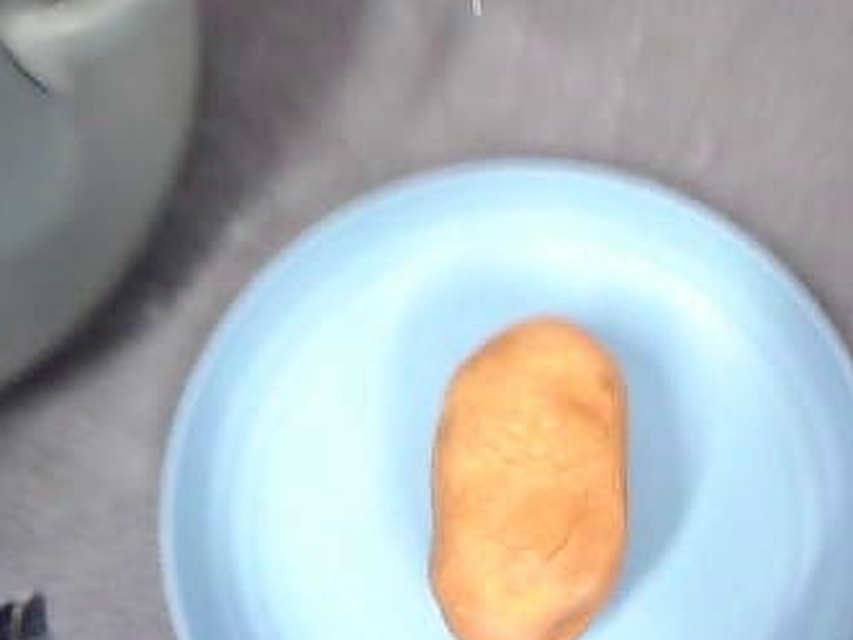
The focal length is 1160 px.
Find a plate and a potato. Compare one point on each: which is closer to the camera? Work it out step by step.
Plate: at (291, 559), depth: about 33.9 cm
Potato: at (527, 481), depth: about 28.5 cm
Compare the depths: 28.5 < 33.9
Closer to the camera: potato
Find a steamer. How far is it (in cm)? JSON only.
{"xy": [11, 176], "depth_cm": 28.4}
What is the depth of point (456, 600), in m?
0.289
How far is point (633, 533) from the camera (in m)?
0.334
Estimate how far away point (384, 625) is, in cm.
33.2
